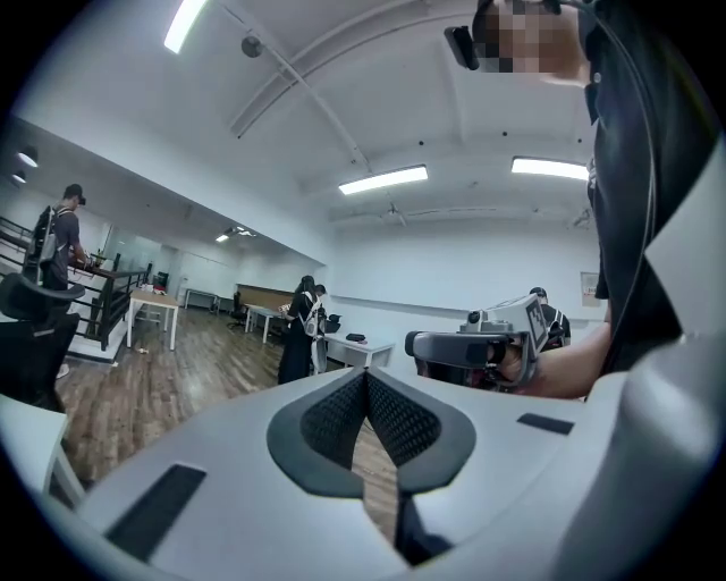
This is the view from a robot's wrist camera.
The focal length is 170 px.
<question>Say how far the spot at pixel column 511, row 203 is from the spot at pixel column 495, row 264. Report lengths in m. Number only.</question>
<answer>1.03</answer>
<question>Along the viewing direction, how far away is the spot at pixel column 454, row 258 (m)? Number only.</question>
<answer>2.67</answer>
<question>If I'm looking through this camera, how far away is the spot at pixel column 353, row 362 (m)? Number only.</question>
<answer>3.28</answer>
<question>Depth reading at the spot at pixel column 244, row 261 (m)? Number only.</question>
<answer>5.51</answer>
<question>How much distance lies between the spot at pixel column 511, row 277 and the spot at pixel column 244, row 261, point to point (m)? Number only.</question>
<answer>7.48</answer>
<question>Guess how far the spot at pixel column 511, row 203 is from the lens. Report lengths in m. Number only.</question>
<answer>2.04</answer>
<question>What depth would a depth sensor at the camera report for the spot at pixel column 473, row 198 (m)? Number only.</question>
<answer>2.32</answer>
